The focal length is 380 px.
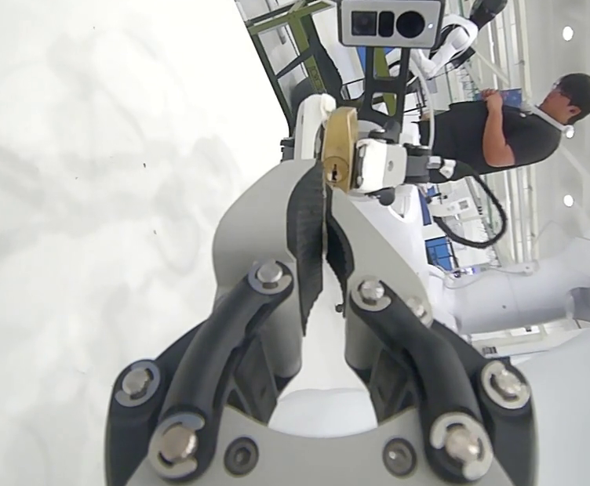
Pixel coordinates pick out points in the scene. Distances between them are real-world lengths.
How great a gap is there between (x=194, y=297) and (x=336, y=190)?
0.277 meters

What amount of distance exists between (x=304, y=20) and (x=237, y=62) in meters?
1.293

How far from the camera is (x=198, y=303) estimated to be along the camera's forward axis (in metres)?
0.377

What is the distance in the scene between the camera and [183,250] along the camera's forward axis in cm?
36.8

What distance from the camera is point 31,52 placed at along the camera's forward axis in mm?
247

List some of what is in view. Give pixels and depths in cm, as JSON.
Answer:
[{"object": "key", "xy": [326, 205], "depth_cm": 12.0}, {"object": "lock", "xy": [339, 155], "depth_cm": 14.9}]

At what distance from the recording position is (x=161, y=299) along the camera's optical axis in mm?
333

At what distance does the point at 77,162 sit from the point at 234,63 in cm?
33.2

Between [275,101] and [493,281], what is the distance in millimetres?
465

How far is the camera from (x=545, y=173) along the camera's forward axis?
16.666 feet

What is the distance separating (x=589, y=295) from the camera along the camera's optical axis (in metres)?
0.455

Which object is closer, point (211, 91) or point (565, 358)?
point (565, 358)

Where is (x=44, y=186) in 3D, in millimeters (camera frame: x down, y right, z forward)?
(-36, -161, 248)

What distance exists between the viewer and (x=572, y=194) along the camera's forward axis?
16.613 ft

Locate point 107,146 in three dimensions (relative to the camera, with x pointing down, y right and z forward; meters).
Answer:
(-0.076, -0.149, 0.300)

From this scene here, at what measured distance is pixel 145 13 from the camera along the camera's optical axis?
1.186 ft

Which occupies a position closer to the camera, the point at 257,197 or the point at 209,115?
the point at 257,197

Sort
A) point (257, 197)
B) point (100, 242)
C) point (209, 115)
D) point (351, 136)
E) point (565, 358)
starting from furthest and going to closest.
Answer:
1. point (209, 115)
2. point (565, 358)
3. point (100, 242)
4. point (351, 136)
5. point (257, 197)
